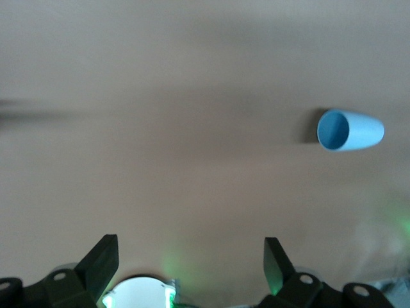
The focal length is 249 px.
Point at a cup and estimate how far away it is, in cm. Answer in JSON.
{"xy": [359, 130], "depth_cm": 45.2}
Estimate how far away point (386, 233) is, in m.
0.760
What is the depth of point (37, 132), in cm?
40.9
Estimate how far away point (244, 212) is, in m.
0.596
